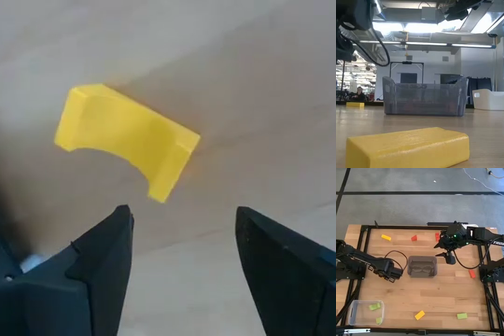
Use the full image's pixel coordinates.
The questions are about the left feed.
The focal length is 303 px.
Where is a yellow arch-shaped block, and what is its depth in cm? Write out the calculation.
Location: (126, 140)
Edge pixels: (64, 105), (183, 170)
Size in pixels = sqrt((183 - 64)^2 + (170 - 105)^2) = 136 px
Actual size ≈ 6.9 cm
Depth = focal length * actual size / size in pixels = 303 * 6.9 / 136 = 15.4 cm
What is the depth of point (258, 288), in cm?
7.9
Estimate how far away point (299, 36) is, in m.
0.127
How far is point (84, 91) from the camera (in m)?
0.152
